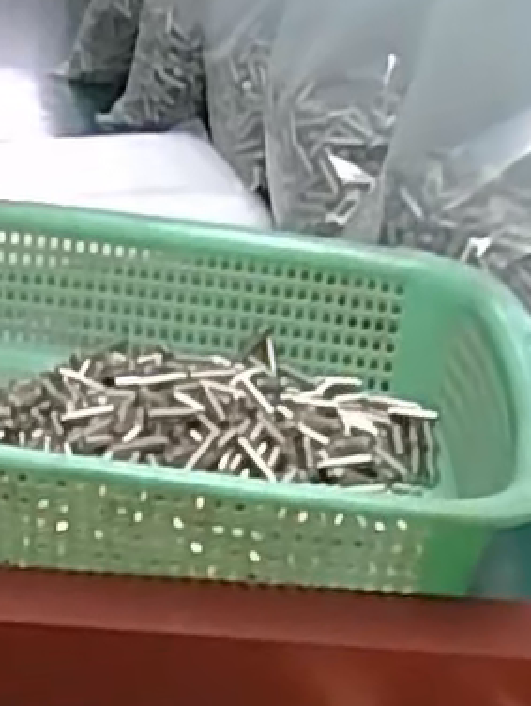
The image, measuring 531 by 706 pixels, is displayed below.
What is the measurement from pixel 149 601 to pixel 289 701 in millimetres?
53

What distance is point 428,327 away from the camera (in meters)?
0.541

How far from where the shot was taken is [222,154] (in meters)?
0.817

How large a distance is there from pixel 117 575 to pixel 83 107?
69.9cm

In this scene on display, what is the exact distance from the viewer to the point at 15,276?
1.814 ft

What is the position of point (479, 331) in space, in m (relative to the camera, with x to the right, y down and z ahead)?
(0.091, -0.009, 0.510)

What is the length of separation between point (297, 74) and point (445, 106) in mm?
155

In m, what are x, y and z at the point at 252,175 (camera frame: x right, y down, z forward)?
(-0.009, -0.120, 0.794)

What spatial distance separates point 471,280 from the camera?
0.525m

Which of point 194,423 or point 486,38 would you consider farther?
point 486,38

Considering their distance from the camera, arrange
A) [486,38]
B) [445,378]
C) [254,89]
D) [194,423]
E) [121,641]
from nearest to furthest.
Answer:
[121,641] < [194,423] < [445,378] < [486,38] < [254,89]

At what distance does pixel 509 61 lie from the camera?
0.586 meters

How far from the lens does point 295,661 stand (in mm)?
362

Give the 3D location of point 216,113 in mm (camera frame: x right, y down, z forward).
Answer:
(-34, -168, 825)

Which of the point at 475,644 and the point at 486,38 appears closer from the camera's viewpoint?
the point at 475,644

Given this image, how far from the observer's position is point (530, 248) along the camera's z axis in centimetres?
57.1

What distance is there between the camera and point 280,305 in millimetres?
550

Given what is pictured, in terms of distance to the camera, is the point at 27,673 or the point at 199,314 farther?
the point at 199,314

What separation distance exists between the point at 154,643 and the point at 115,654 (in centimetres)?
1.2

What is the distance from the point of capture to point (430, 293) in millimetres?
539

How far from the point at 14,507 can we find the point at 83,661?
0.172 ft

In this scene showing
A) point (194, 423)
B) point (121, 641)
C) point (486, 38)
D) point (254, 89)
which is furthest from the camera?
point (254, 89)

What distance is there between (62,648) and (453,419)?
22.8cm
